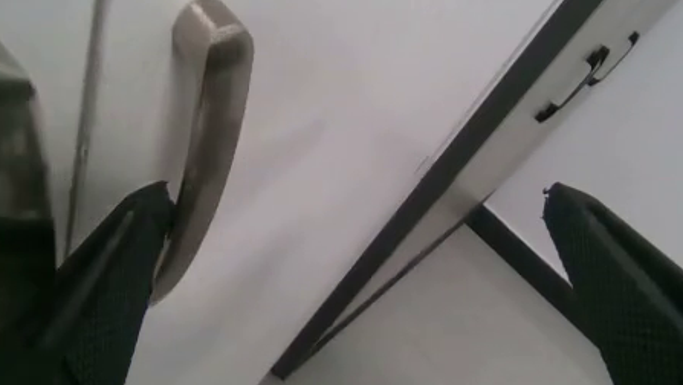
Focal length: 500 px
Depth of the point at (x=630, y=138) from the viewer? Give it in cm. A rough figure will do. 103 centimetres
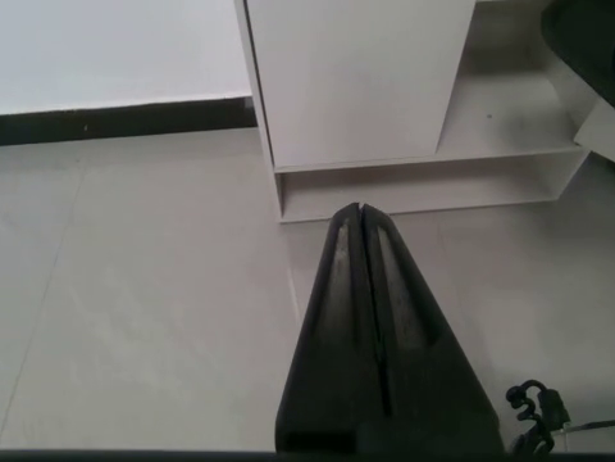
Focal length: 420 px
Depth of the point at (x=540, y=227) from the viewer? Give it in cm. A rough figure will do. 63 centimetres
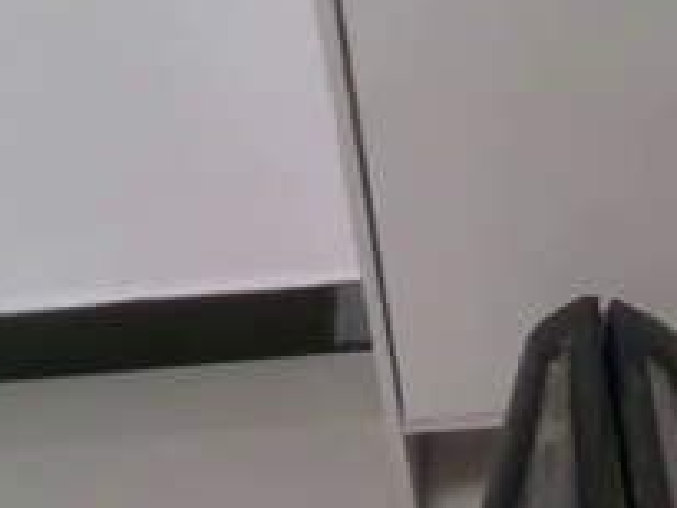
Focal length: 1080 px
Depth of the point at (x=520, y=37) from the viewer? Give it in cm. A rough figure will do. 48 centimetres
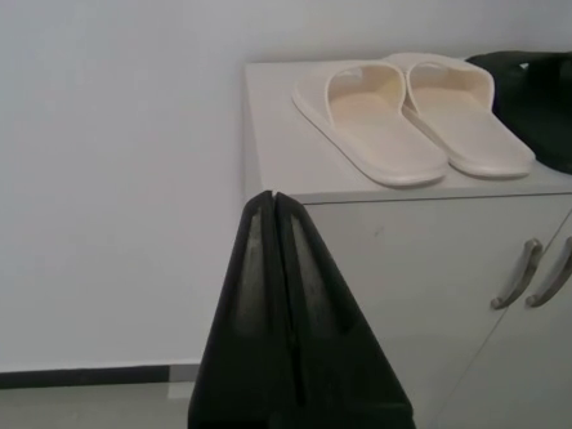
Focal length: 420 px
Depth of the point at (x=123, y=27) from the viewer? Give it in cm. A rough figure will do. 43 centimetres
